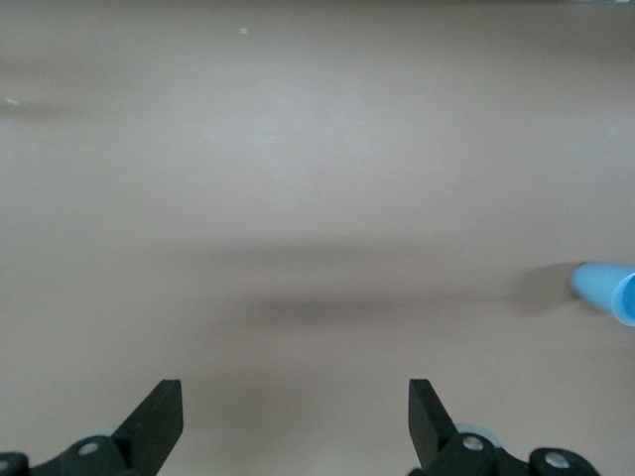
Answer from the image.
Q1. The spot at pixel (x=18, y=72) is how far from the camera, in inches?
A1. 20.0 inches

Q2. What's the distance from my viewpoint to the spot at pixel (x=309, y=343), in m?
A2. 0.597 meters

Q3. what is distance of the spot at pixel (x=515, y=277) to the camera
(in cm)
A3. 58.7 centimeters

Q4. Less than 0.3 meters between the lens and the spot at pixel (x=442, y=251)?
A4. no

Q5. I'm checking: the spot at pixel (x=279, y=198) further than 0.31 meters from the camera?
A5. yes

